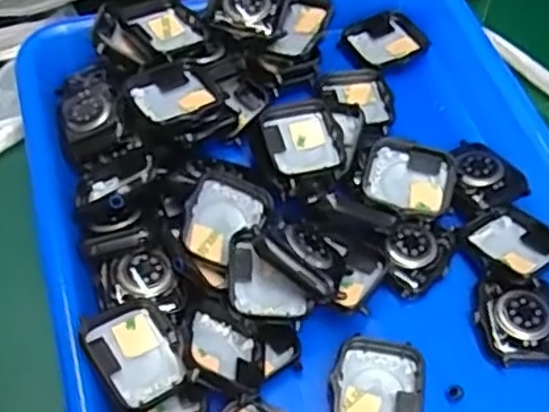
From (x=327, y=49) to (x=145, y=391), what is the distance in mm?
233

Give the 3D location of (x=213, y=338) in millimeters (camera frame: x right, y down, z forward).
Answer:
(-26, 57, 317)

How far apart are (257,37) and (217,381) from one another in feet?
0.638

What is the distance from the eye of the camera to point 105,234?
0.329 m

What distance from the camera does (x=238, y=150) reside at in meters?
0.388

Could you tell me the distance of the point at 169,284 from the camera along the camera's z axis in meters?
0.322

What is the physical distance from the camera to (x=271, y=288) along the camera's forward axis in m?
0.324

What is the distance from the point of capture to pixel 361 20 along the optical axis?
0.438 meters

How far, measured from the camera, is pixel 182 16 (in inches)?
16.08

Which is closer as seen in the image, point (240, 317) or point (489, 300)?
point (240, 317)

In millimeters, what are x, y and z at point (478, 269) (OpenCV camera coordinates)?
(96, 30, 354)

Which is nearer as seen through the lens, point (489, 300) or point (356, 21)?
point (489, 300)

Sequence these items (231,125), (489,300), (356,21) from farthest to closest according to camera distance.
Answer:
(356,21) → (231,125) → (489,300)

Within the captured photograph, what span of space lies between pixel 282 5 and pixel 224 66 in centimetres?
4.8

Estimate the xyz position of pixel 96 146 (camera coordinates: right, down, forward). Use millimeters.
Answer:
(-88, -29, 367)

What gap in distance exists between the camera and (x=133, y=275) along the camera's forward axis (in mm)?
323

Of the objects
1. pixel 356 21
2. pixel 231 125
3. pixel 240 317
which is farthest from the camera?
pixel 356 21

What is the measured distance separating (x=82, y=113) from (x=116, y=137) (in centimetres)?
2.5

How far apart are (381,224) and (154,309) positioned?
111 mm

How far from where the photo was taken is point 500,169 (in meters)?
0.375

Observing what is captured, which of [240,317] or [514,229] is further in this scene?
[514,229]

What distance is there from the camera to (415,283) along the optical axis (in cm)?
34.4

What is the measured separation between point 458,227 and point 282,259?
0.102m
